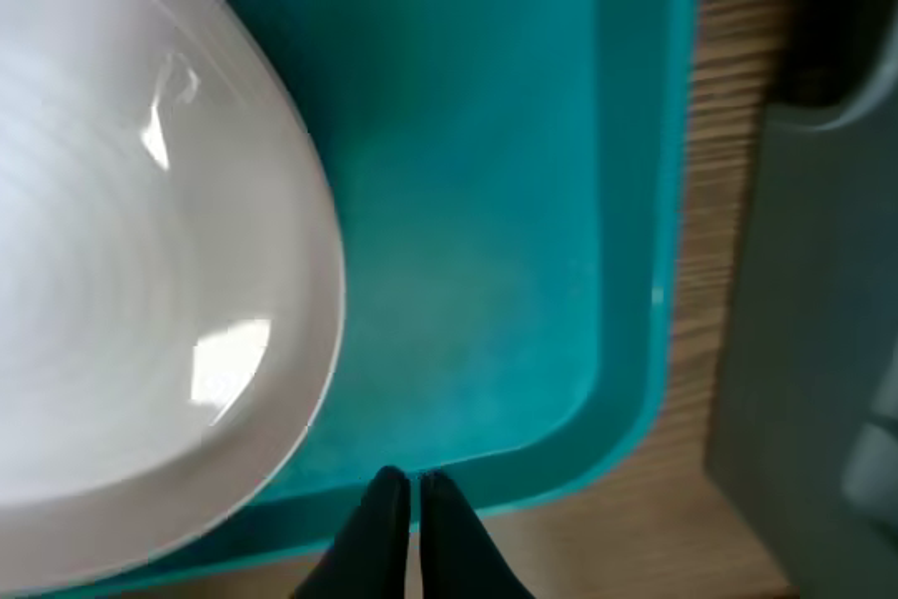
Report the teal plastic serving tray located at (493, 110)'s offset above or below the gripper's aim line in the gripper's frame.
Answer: 2.2 inches up
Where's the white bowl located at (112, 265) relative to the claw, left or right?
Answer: Left
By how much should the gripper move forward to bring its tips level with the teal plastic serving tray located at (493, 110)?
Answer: 2.8 inches
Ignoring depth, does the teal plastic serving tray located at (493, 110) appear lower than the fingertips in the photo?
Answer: No
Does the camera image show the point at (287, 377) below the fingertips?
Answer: No
